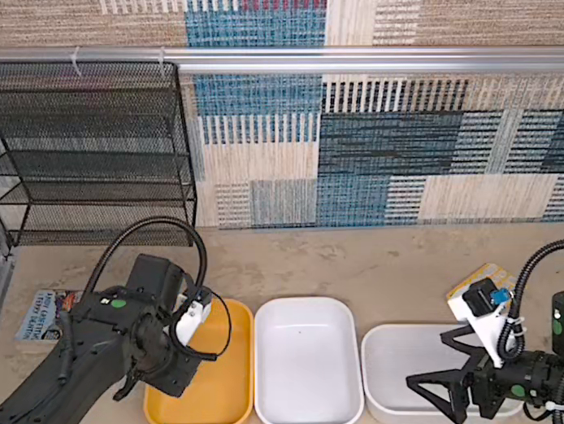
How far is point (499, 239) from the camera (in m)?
1.249
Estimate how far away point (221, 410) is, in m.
0.974
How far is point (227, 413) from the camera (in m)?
0.966
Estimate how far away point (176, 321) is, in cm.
79.6
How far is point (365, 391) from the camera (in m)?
0.929
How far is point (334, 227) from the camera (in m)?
1.280
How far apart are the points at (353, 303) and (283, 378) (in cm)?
20.1
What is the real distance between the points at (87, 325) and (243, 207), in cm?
67.5
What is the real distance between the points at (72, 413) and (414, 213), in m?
0.902
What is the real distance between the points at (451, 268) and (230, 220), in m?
0.449
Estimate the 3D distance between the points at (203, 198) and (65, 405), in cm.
74.3
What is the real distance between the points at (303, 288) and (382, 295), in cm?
14.6
